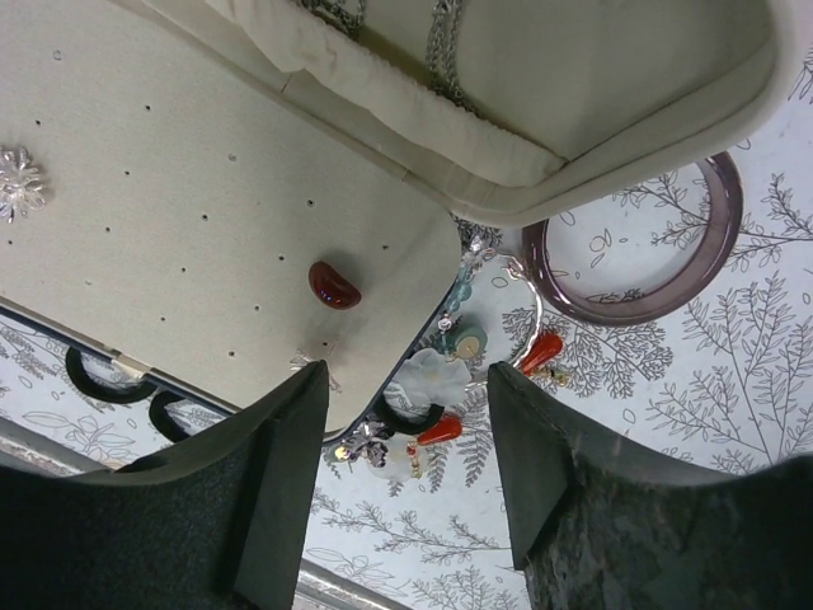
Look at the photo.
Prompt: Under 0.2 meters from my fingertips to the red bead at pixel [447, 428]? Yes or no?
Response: yes

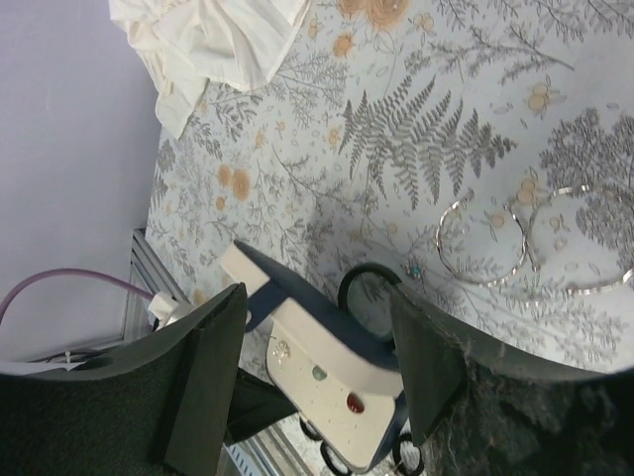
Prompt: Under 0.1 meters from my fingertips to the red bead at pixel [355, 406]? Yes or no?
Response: no

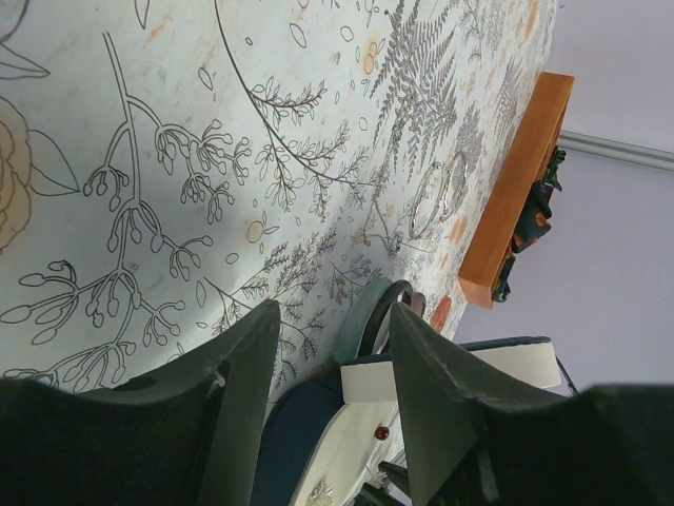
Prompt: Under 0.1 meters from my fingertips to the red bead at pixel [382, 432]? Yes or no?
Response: no

